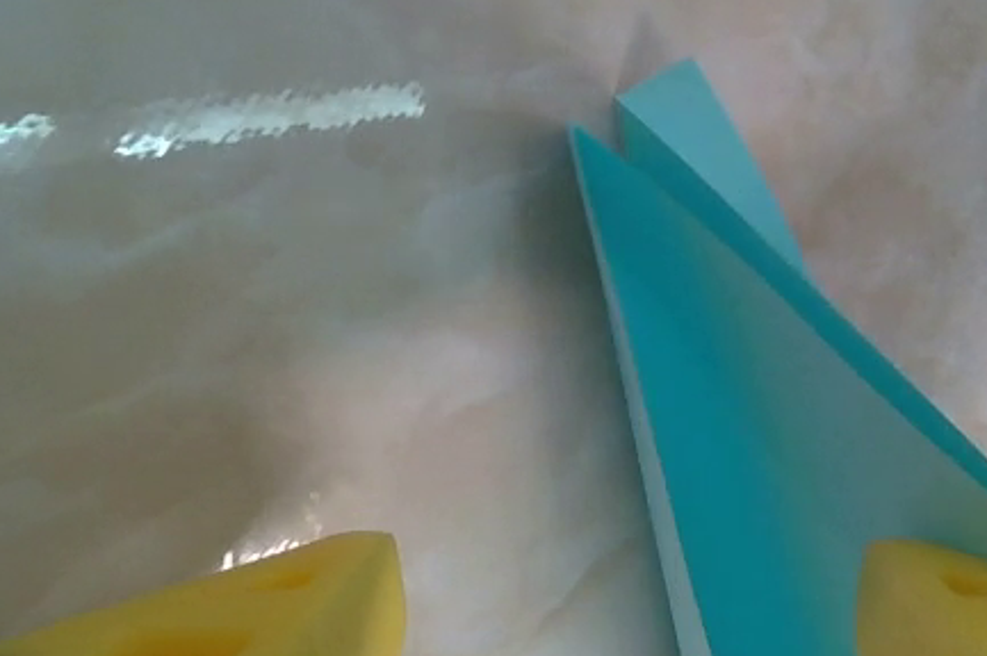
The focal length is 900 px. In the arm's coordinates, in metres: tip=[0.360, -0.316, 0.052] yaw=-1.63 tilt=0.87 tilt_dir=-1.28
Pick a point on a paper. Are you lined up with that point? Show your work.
Paper: at (792, 449)
Spot straight below the gripper: (432, 480)
Offset right in the picture ≈ 0.019 m
Offset up in the picture ≈ 0.010 m
Picture right, in the arm's axes = (cos(yaw), sin(yaw)) = (cos(-1.63), sin(-1.63)) = (-0.059, -0.998)
Picture up, in the arm's axes = (-sin(yaw), cos(yaw)) = (0.998, -0.059)
Move = offset right × picture right + offset up × picture up = 0.019 × (-0.059, -0.998) + 0.010 × (0.998, -0.059) = (0.009, -0.020) m
New position = tip + move = (0.360, -0.316) + (0.009, -0.020) = (0.369, -0.336) m
Distance to move = √(0.009² + (-0.020)²) = 0.022 m
Lined up (within 0.02 m)? 0.022 ≥ 0.02, so no
